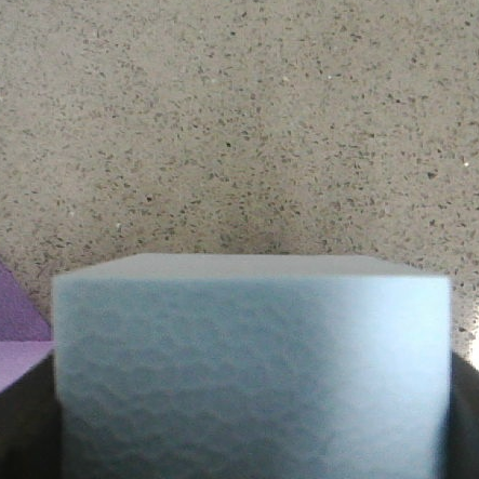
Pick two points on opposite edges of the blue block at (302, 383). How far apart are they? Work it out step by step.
Actual span: about 6.0 cm
Edges: (57, 383), (449, 383)
Span in the image = 449 - 57 = 392 px
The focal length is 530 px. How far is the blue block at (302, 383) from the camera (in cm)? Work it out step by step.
Distance from the camera = focal length * actual span / span in the image = 530 * 6.0 / 392 = 8.1 cm
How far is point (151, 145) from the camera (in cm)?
26.0
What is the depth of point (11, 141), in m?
0.274
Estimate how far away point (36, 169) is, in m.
0.268
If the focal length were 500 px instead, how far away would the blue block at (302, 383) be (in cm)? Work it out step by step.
Distance from the camera = focal length * actual span / span in the image = 500 * 6.0 / 392 = 7.7 cm
